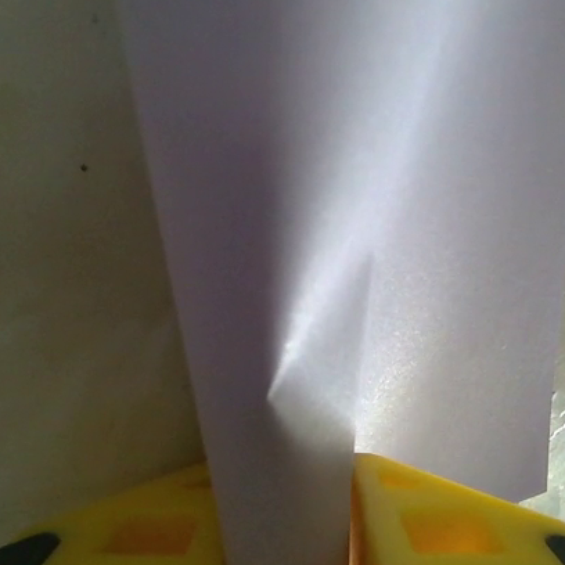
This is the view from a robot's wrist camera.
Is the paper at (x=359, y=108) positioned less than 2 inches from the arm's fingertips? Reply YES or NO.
NO
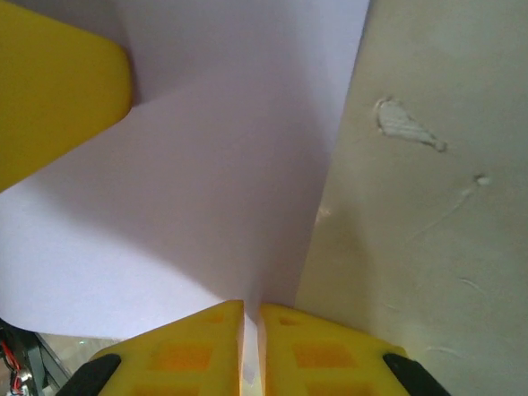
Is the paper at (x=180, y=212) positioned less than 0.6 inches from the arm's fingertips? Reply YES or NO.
NO
